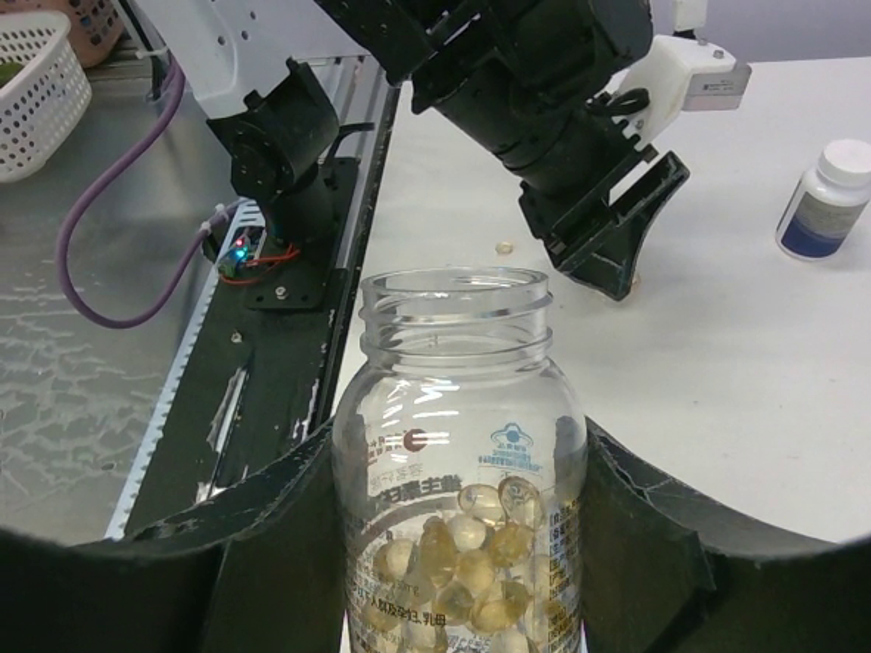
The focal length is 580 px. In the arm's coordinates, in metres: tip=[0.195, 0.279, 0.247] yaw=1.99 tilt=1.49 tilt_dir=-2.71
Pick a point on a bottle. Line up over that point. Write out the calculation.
Bottle: pixel (460, 428)
Going straight down, the gripper lands at: (464, 420)
Offset right in the picture ≈ 0.003 m
Offset up in the picture ≈ -0.025 m
Picture right, in the arm's axes = (cos(yaw), sin(yaw)) = (cos(1.99), sin(1.99)) = (-0.407, 0.913)
Picture up, in the arm's axes = (-sin(yaw), cos(yaw)) = (-0.913, -0.407)
Move = offset right · picture right + offset up · picture up = 0.003 · (-0.407, 0.913) + (-0.025) · (-0.913, -0.407) = (0.022, 0.013) m
Target = tip + move = (0.195, 0.279) + (0.022, 0.013) = (0.217, 0.292) m
Length of the move = √(0.022² + 0.013²) = 0.026 m
Lined up before the move (within 0.02 m)? 0.026 ≥ 0.02, so no
